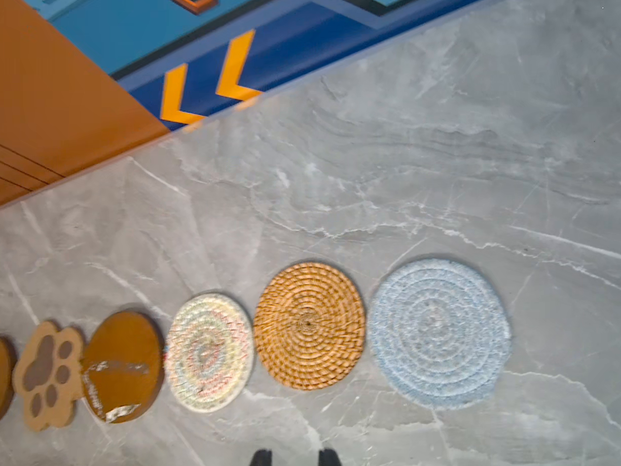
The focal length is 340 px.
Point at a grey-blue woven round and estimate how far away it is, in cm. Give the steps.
Pixel: (439, 331)
Edges: (377, 362), (502, 304)
Span in pixels = sqrt((502 - 377)**2 + (362 - 304)**2) = 138 px
Real span ~ 10.1 cm
Distance = focal length * real span / span in pixels = 340 * 10.1 / 138 = 24.9 cm
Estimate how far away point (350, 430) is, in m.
0.280
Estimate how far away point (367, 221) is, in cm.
31.2
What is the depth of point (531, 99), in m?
0.283
